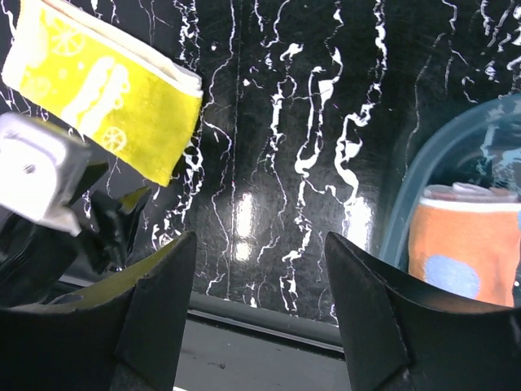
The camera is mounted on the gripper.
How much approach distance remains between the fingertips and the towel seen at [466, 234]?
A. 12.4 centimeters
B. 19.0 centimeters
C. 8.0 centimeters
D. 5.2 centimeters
D
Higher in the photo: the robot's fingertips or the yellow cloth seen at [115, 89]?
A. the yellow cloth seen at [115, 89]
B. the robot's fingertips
A
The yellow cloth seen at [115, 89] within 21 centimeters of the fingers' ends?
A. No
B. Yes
A
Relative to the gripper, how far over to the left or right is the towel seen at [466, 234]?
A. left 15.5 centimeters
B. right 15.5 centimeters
B
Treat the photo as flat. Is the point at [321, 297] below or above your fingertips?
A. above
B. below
B
